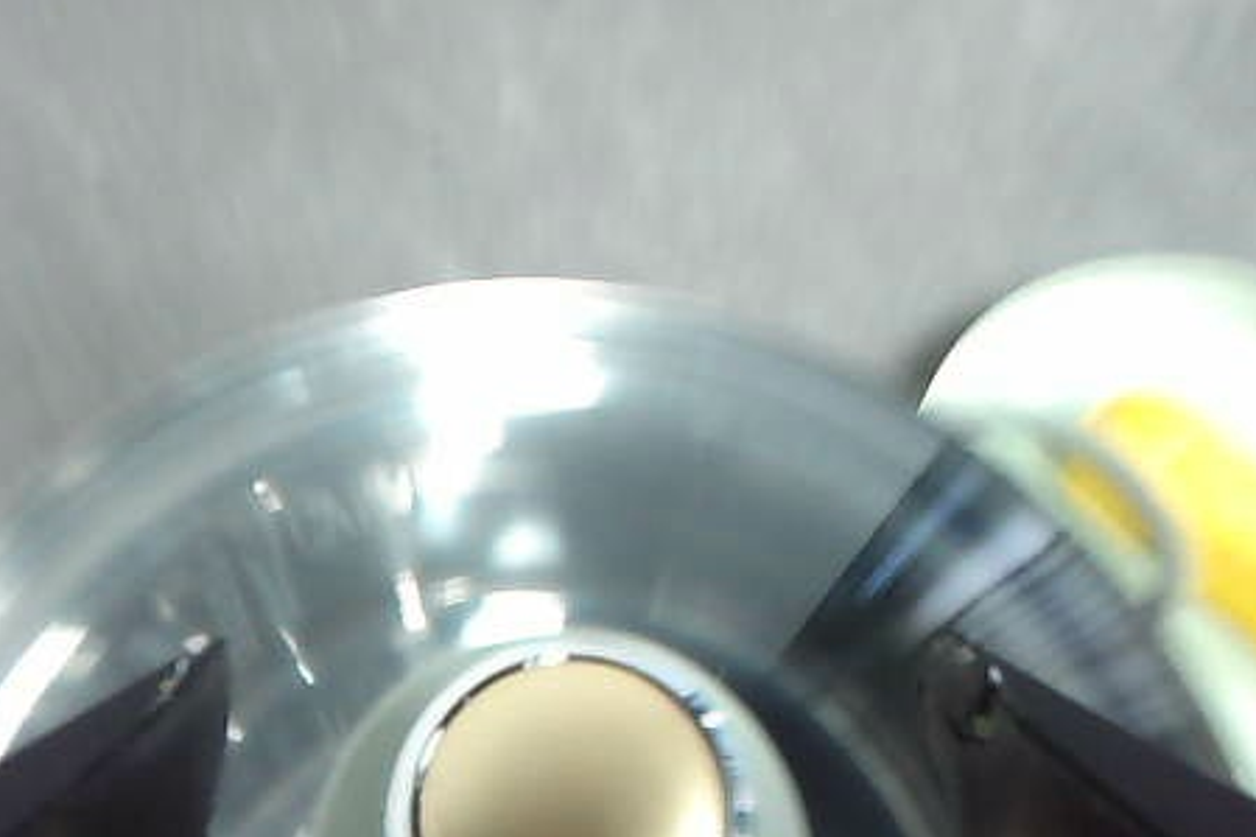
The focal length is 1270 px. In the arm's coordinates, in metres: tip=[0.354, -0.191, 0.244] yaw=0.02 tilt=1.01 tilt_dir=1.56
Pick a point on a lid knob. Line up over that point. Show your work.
Lid knob: at (574, 818)
Going straight down, the gripper lands at: (569, 793)
Error right in the image ≈ 0.001 m
Error up in the image ≈ -0.003 m
Image right, in the arm's axes = (cos(yaw), sin(yaw)) = (cos(0.02), sin(0.02)) = (1.000, 0.020)
Image up, in the arm's axes = (-sin(yaw), cos(yaw)) = (-0.020, 1.000)
Move = error right × image right + error up × image up = 0.001 × (1.000, 0.020) + (-0.003) × (-0.020, 1.000) = (0.001, -0.003) m
New position = tip + move = (0.354, -0.191) + (0.001, -0.003) = (0.355, -0.194) m
Length of the move = √(0.001² + (-0.003)²) = 0.003 m
Lined up before the move (within 0.02 m)? 0.003 < 0.02, so yes
